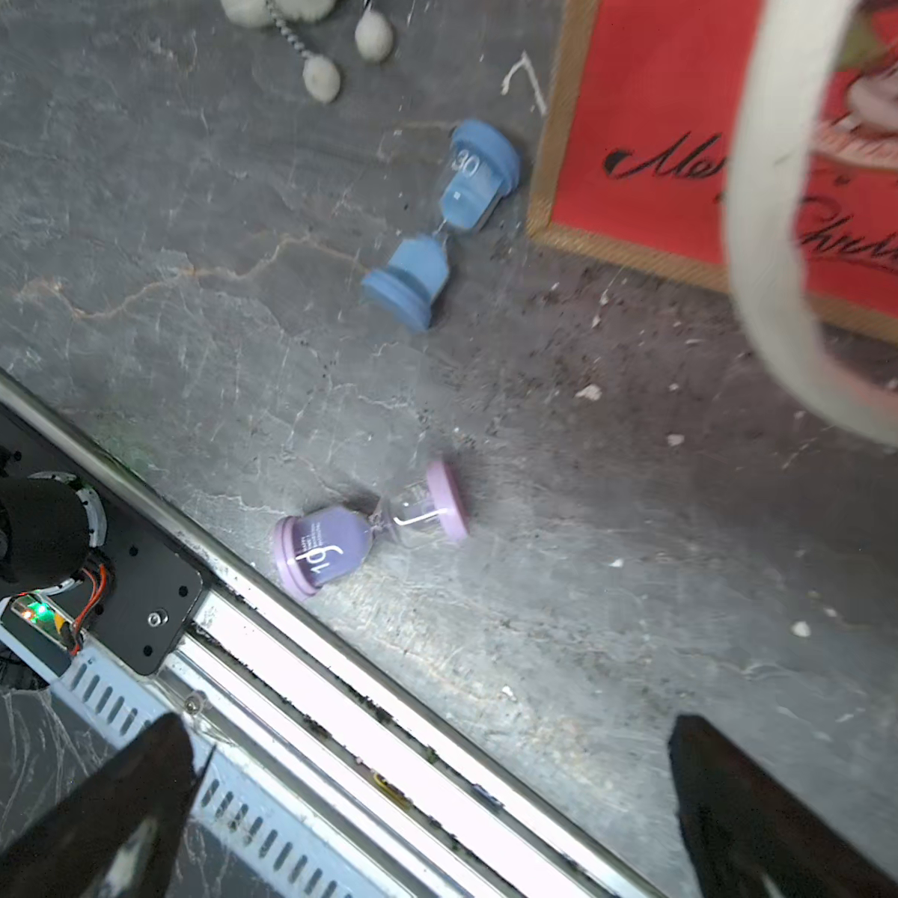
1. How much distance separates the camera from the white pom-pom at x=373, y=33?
0.298 m
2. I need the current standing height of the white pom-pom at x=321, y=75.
0.019 m
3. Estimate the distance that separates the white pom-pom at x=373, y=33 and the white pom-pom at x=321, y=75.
0.038 m
